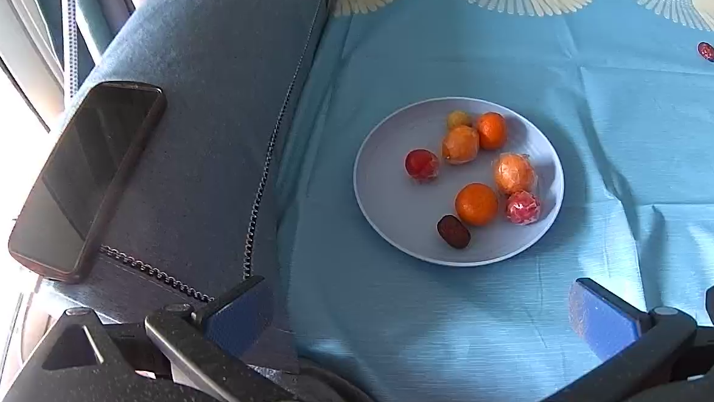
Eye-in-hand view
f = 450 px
If I poke the blue patterned cloth located at (x=688, y=189) on its right side, will it slide toward the centre of the photo?
Yes.
Which side of the red fruit located at (x=422, y=164) needs a block so the dark phone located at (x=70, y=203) can't slide sideways into it, right or left, from the camera's view?
Left.
In the horizontal range covered by the red fruit located at (x=422, y=164) and the dark phone, is the dark phone at the right or left end?
Left.
Trimming one side off the image so that the blue patterned cloth located at (x=688, y=189) stays in, which side goes, the left or right?
Left.
If pixel size alone were used to judge real size, would that method underestimate or overestimate the red fruit located at (x=422, y=164) relative to the dark phone?
Underestimate.
If a sonar at the camera pinged, whose echo would come back last, the red fruit located at (x=422, y=164) or the dark phone?
The red fruit.
